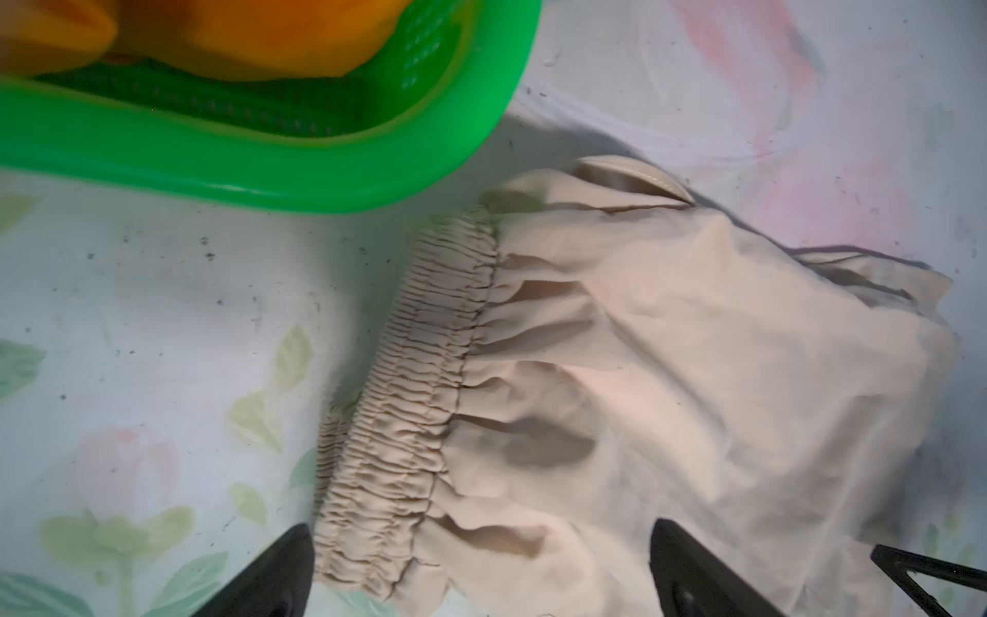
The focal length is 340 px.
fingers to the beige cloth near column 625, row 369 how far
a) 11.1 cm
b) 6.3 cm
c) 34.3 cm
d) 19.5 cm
a)

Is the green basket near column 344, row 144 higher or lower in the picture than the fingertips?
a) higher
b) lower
a)

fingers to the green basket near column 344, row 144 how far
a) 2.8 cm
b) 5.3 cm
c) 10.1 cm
c)

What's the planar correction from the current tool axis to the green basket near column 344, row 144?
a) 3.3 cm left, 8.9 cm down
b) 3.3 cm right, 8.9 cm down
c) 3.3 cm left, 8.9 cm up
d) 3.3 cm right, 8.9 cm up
c)

